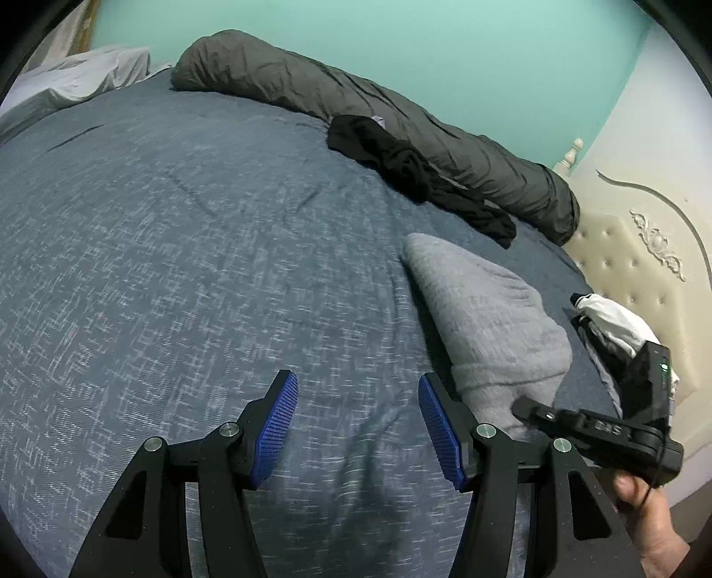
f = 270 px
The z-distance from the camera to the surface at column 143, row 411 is 5.1 in.
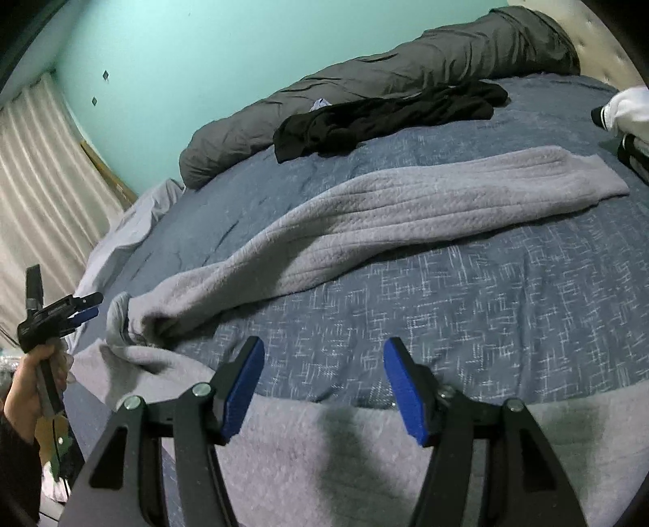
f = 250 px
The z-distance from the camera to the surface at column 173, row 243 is 25.2 in.
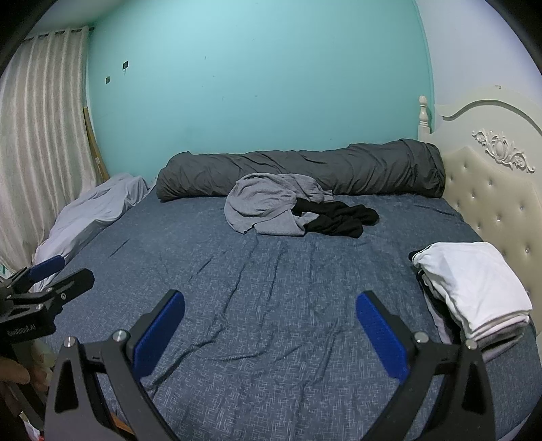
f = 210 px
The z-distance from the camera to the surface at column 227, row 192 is 44.0 in.
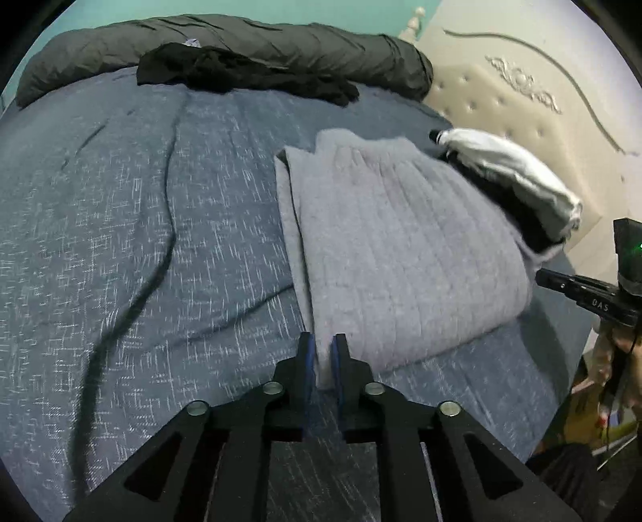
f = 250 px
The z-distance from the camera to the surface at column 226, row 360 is 5.8 in.
